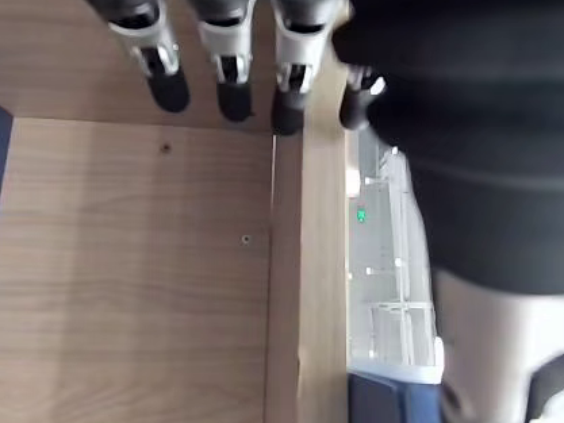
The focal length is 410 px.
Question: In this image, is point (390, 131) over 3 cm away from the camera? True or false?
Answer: true

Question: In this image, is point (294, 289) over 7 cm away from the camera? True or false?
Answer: true

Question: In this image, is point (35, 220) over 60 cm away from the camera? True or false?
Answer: false

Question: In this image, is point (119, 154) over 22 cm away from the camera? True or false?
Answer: true

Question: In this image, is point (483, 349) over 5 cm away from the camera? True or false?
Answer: true

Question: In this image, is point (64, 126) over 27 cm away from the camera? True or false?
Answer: true

